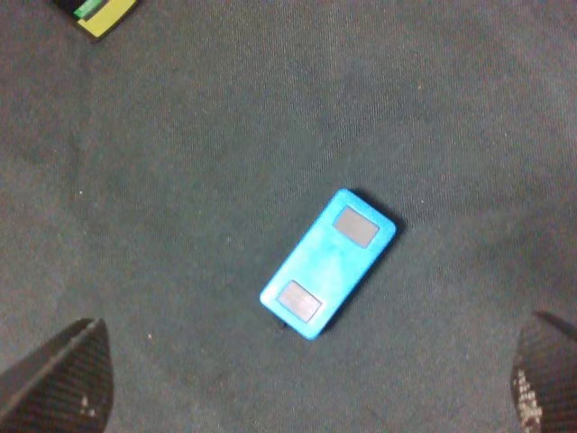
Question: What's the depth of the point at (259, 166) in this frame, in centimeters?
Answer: 45.5 cm

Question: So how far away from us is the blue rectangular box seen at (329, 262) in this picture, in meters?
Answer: 0.414 m

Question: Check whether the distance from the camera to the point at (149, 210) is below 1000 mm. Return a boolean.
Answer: true

